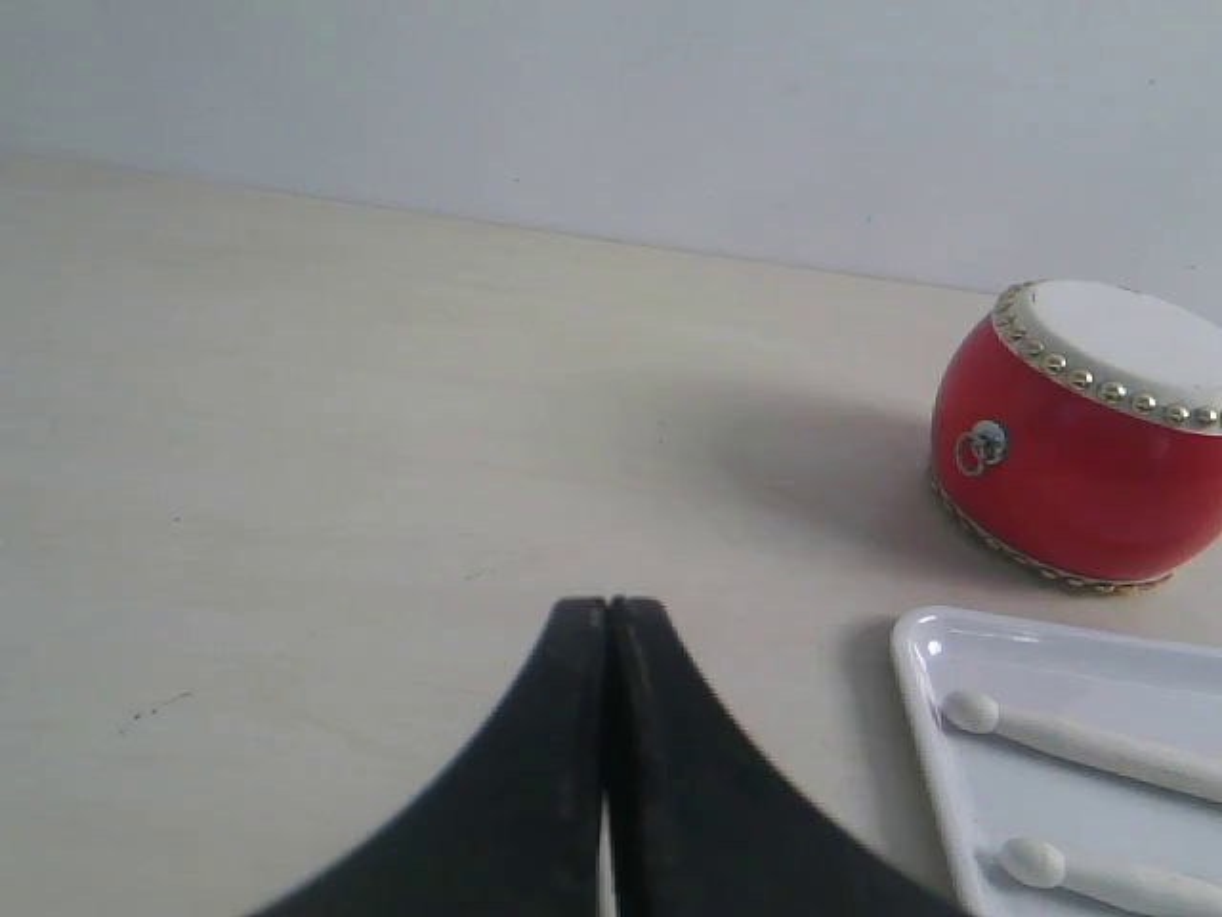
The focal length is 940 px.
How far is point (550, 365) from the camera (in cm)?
53.8
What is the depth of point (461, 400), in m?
0.493
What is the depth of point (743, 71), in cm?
65.1
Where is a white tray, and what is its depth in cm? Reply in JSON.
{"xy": [995, 791], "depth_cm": 33.6}
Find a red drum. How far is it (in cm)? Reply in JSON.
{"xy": [1079, 400], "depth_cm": 40.1}
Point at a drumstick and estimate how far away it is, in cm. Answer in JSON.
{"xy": [1100, 749], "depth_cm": 35.9}
